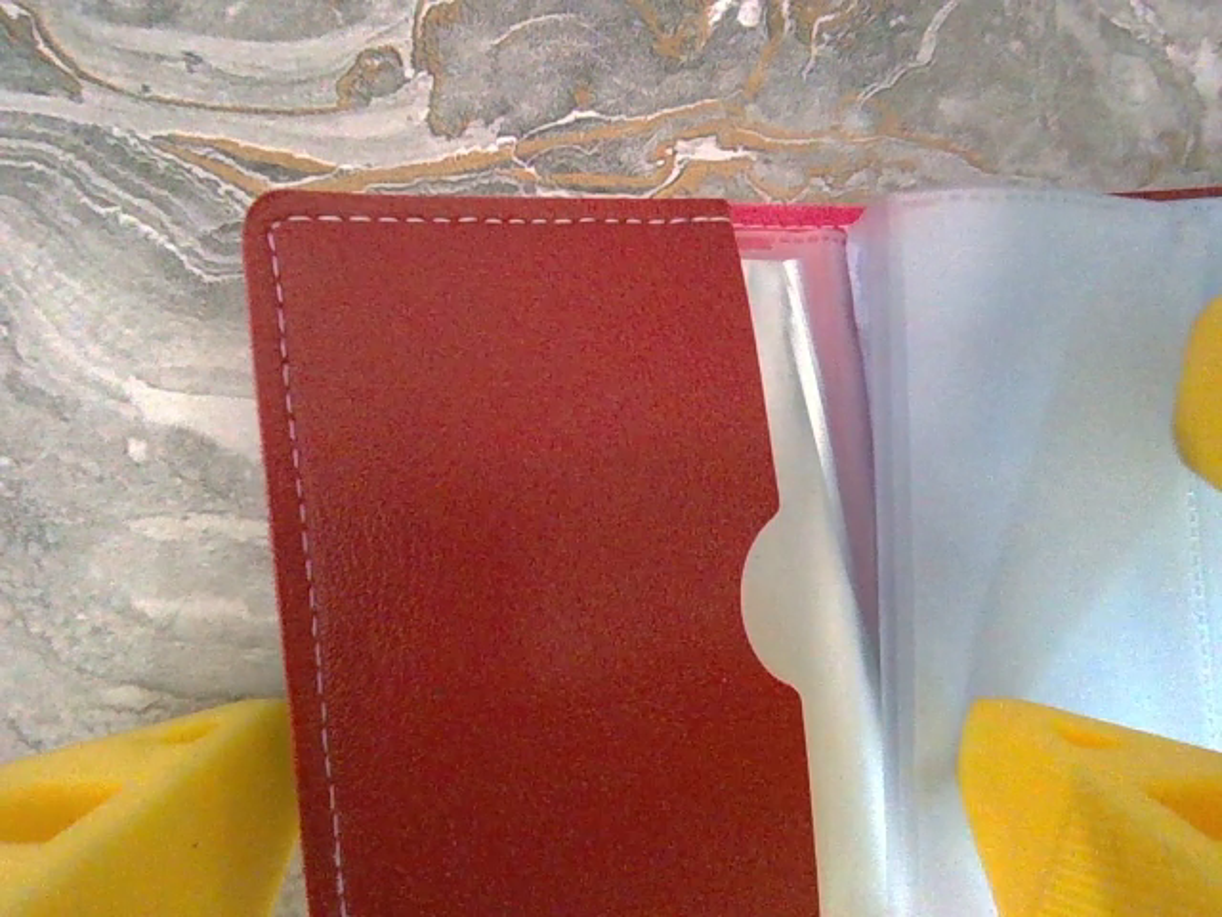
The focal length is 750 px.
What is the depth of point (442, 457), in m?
0.08
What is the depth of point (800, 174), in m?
0.11
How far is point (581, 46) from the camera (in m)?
0.10
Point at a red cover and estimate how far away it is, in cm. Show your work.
Pixel: (524, 488)
Opposite edges: (278, 580), (757, 532)
Size in pixels = √((757 - 278)² + (580 - 532)²) = 481 px
Real size ≈ 5.5 cm
Depth = focal length · real size / size in pixels = 750 · 5.5 / 481 = 8.6 cm
